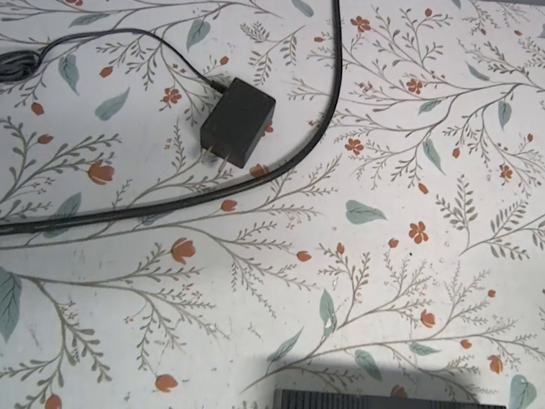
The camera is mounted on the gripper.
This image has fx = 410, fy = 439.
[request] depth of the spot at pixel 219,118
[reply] 292 mm.
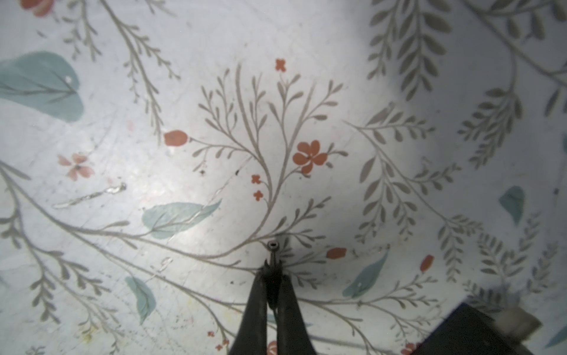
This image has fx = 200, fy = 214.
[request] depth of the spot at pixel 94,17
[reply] 60 mm.
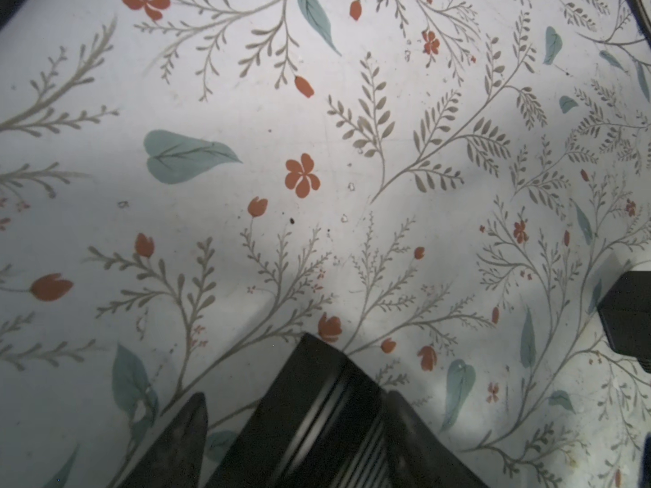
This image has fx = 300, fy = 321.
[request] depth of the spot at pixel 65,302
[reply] 85 mm.
